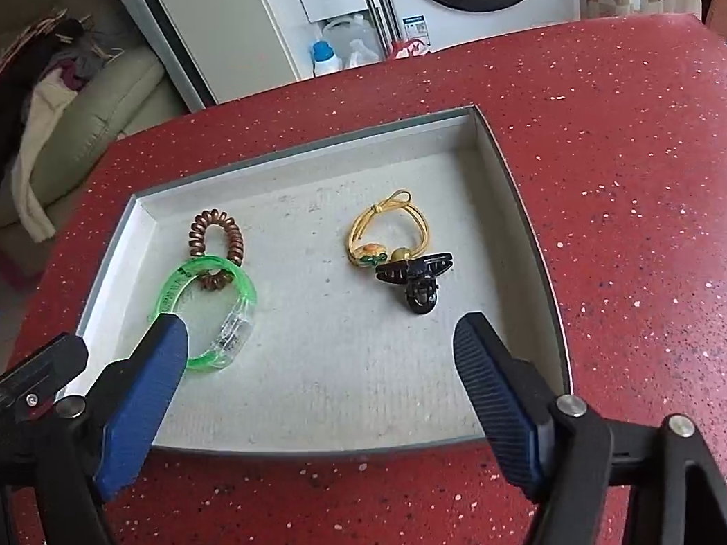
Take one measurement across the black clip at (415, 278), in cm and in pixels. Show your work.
Physical span ≈ 3.1 cm
Edges: (412, 259), (422, 314)
Apparent span = √((422 - 412)² + (314 - 259)²) = 56 px
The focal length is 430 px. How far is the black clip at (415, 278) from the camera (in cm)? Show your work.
Distance = focal length · physical span / apparent span = 430 · 3.1 / 56 = 23.8 cm
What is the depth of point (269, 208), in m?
0.322
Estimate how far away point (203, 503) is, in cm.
18.6
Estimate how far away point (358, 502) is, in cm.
16.6
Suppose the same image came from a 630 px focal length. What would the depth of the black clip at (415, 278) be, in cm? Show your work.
Distance = focal length · physical span / apparent span = 630 · 3.1 / 56 = 34.9 cm
